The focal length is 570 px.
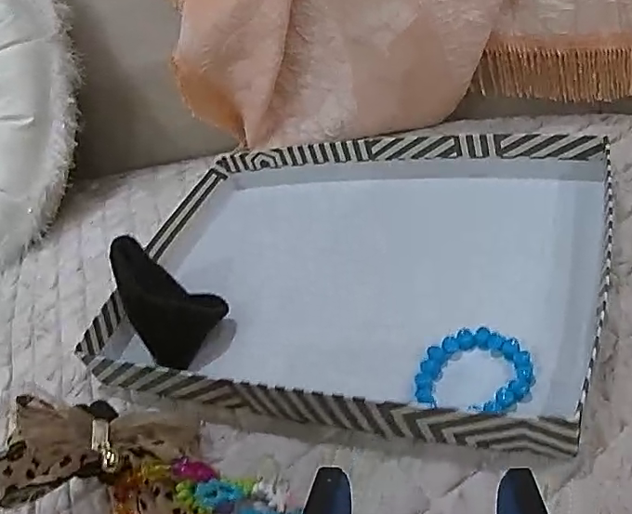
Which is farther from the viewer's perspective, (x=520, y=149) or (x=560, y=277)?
(x=520, y=149)

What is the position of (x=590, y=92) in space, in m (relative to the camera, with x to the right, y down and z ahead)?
(0.216, -0.141, 0.417)

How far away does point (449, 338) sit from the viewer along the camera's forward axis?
0.30m

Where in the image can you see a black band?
(168, 306)

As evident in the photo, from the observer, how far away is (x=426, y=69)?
45.8 cm

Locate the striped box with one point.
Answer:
(596, 278)

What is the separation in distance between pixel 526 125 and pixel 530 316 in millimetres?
226

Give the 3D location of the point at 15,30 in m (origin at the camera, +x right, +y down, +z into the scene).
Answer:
(-0.356, -0.272, 0.568)

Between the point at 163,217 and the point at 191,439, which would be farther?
the point at 163,217

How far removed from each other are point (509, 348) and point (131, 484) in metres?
0.22

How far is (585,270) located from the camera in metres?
0.31

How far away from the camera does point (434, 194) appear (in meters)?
0.42

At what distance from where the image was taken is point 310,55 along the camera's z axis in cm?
52.1

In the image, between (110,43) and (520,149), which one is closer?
(520,149)

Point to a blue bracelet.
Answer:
(475, 371)

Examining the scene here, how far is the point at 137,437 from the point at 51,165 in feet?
1.34

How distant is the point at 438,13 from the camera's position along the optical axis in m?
0.42

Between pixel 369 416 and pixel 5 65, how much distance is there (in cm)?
57.4

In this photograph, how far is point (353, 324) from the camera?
344mm

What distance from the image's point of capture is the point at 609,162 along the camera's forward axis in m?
0.33
